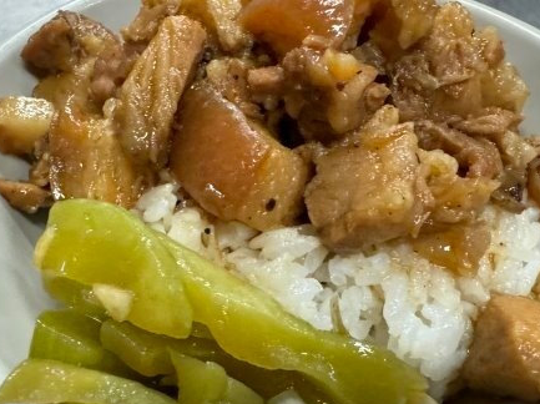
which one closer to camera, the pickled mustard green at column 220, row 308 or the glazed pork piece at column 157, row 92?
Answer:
The pickled mustard green.
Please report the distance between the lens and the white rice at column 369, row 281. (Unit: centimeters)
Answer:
Around 17 cm.
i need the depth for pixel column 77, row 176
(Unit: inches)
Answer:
Around 7 in.
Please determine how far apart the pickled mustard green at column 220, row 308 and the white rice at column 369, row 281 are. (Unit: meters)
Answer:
Around 0.03 m.
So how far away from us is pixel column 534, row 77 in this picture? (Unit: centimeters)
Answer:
Around 20 cm.
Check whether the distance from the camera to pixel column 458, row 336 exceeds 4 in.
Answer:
Yep.
